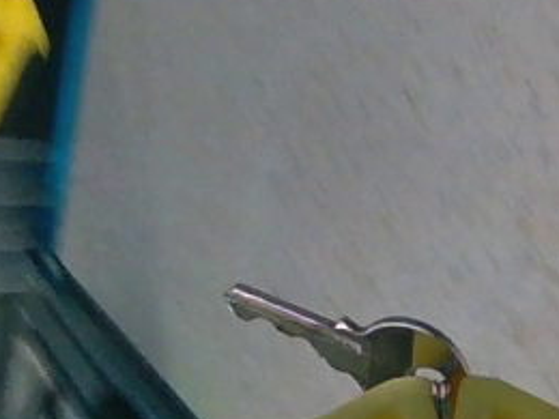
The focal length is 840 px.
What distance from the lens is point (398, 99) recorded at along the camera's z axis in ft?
1.06

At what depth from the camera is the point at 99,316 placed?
1.967 ft

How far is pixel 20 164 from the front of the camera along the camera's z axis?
72.2cm

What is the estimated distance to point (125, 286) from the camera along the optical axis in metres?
0.56

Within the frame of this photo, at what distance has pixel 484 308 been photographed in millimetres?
281

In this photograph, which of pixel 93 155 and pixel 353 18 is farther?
pixel 93 155

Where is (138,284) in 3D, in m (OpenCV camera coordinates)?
(-0.083, 0.044, 0.543)

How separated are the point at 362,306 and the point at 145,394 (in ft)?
0.70

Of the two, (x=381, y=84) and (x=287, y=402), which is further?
(x=287, y=402)

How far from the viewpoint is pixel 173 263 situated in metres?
0.50

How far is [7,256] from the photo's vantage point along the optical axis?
29.10 inches

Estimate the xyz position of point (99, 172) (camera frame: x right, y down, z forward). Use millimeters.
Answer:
(-120, -26, 609)

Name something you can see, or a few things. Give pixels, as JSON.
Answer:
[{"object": "key", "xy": [310, 329]}]

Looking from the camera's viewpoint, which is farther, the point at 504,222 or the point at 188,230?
the point at 188,230

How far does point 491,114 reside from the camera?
10.94 inches

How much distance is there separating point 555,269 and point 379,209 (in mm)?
93

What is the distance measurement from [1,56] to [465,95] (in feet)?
0.50

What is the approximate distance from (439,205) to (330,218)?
0.07m
